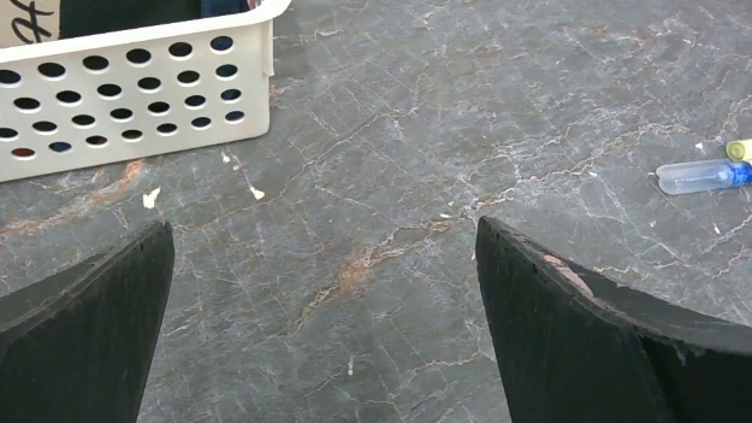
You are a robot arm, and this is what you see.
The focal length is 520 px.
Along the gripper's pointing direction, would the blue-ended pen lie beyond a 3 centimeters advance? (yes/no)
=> yes
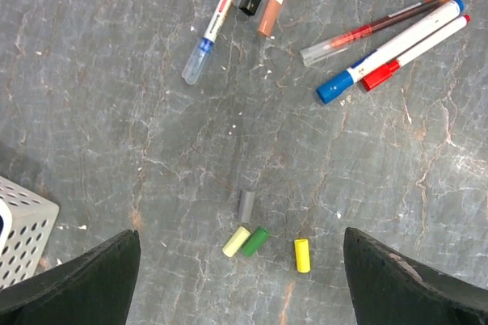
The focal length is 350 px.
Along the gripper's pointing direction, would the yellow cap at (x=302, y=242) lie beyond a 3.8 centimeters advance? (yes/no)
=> yes
